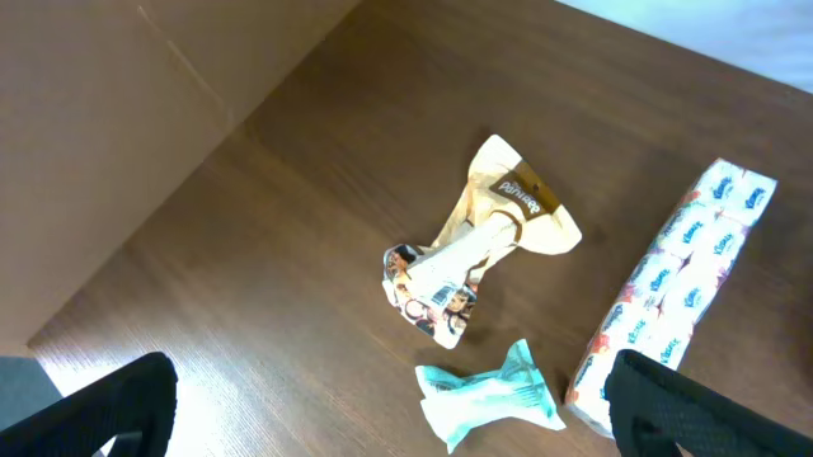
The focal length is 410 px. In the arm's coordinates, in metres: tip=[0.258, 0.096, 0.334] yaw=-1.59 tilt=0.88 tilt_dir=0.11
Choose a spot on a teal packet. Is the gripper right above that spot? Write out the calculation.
Teal packet: pixel (489, 400)
Spot straight below the gripper: (457, 399)
Offset right in the picture ≈ 0.028 m
Offset up in the picture ≈ 0.000 m
Picture right, in the arm's axes = (cos(yaw), sin(yaw)) = (cos(-1.59), sin(-1.59)) = (-0.019, -1.000)
Picture up, in the arm's axes = (-sin(yaw), cos(yaw)) = (1.000, -0.019)
Move = offset right × picture right + offset up × picture up = 0.028 × (-0.019, -1.000) + 0.000 × (1.000, -0.019) = (-0.001, -0.028) m
Goal = tip + move = (0.258, 0.096) + (-0.001, -0.028) = (0.257, 0.068) m
Length of the move = √((-0.001)² + (-0.028)²) = 0.028 m
Lined up (within 0.02 m)? 0.028 ≥ 0.02, so no
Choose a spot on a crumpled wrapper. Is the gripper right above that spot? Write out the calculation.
Crumpled wrapper: pixel (477, 254)
Spot straight below the gripper: (457, 399)
Offset right in the picture ≈ 0.025 m
Offset up in the picture ≈ 0.142 m
Picture right, in the arm's axes = (cos(yaw), sin(yaw)) = (cos(-1.59), sin(-1.59)) = (-0.019, -1.000)
Picture up, in the arm's axes = (-sin(yaw), cos(yaw)) = (1.000, -0.019)
Move = offset right × picture right + offset up × picture up = 0.025 × (-0.019, -1.000) + 0.142 × (1.000, -0.019) = (0.142, -0.028) m
Goal = tip + move = (0.258, 0.096) + (0.142, -0.028) = (0.400, 0.068) m
Length of the move = √(0.142² + (-0.028)²) = 0.145 m
Lined up (within 0.02 m)? 0.145 ≥ 0.02, so no
